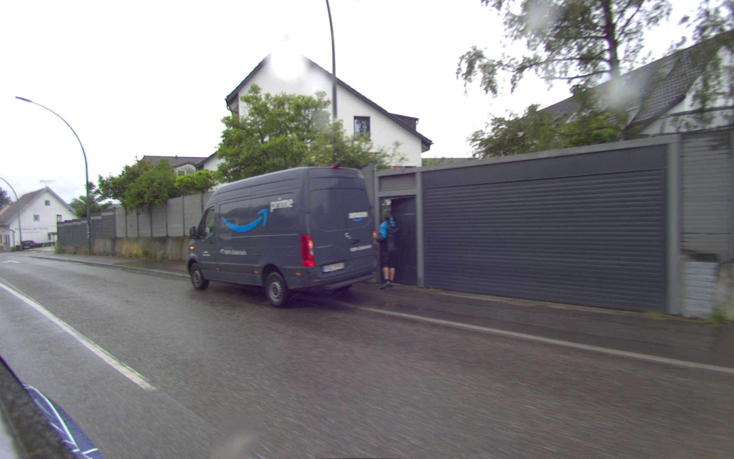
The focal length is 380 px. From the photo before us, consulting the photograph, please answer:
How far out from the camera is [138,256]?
805 inches

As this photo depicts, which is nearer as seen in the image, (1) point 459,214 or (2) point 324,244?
(2) point 324,244

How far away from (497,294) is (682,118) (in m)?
7.69

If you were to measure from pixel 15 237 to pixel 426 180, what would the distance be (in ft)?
261

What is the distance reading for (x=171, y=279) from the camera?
1321 cm

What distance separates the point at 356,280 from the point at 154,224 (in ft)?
53.1

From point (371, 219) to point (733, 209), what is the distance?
567cm

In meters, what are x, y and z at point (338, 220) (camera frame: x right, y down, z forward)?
(-0.43, -0.13, 7.20)

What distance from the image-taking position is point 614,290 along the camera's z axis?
630 centimetres

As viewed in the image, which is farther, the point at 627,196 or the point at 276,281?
the point at 276,281

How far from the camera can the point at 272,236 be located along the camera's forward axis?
733 cm

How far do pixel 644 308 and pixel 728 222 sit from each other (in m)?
1.64

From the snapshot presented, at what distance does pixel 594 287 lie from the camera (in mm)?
6490

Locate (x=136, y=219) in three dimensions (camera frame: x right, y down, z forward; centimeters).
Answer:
(-1249, -46, 2119)

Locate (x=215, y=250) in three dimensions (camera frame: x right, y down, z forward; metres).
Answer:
(-3.50, 0.52, 9.13)

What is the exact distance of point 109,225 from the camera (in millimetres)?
24188

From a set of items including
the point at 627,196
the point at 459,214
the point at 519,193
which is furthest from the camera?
the point at 459,214

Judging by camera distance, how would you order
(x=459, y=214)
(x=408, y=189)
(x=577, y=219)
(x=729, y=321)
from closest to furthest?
(x=729, y=321) < (x=577, y=219) < (x=459, y=214) < (x=408, y=189)

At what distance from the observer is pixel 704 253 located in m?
5.46

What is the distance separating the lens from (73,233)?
30.1m

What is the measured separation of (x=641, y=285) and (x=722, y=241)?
118cm

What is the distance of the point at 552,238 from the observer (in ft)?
22.6
